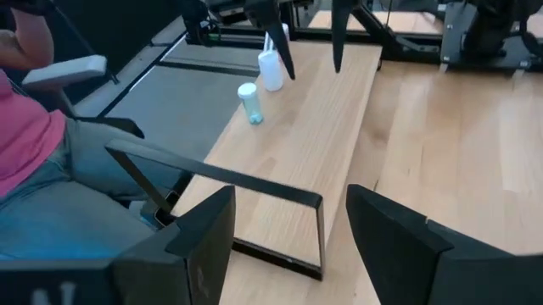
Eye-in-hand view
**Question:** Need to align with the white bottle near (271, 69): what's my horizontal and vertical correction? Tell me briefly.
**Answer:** 14 mm left and 25 mm up, roughly.

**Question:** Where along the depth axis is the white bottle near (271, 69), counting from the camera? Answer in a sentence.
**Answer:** I'd estimate 443 mm.

